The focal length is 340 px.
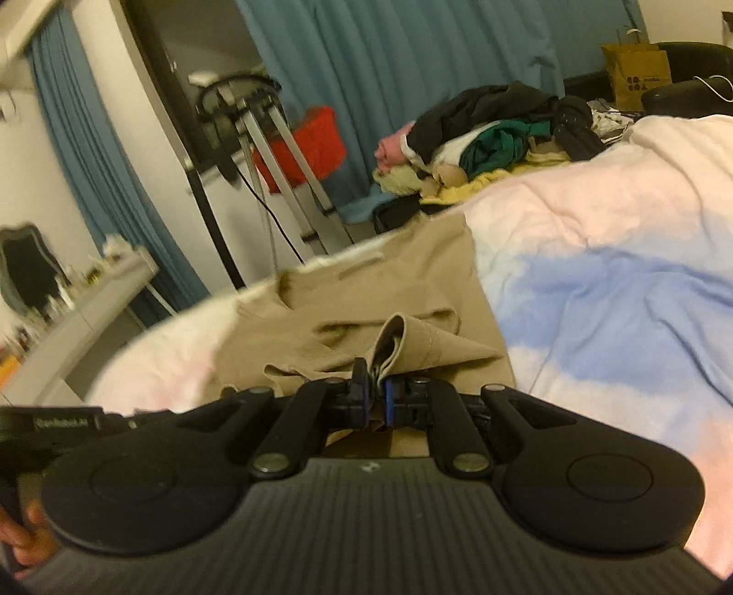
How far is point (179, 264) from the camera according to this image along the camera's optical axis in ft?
5.384

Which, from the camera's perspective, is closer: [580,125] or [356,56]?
[580,125]

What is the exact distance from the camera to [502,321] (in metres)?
0.239

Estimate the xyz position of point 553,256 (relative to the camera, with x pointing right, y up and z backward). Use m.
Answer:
(0.157, 0.026, -0.266)

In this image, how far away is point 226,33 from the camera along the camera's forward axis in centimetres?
119.9

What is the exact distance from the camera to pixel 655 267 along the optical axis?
0.662 feet

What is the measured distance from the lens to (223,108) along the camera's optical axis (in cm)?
77.3

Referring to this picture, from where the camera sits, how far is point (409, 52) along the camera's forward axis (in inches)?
43.57

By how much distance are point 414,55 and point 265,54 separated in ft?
2.031

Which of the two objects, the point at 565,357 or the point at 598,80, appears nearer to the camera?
the point at 565,357

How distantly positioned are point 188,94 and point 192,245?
2.680 ft

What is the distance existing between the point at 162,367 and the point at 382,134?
121.3cm

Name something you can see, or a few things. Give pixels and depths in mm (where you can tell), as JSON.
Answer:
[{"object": "metal stand", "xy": [274, 151], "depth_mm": 961}, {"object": "bedspread", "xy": [618, 284], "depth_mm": 213}, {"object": "shelf", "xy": [82, 311], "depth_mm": 1010}, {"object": "paper bag", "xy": [637, 73]}]

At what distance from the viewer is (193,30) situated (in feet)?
3.860

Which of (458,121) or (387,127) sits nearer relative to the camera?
(458,121)

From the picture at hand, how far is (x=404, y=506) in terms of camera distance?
4.8 centimetres

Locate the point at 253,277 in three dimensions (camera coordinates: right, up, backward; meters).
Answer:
(-0.613, 0.046, -1.670)

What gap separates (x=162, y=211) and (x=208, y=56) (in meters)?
0.845
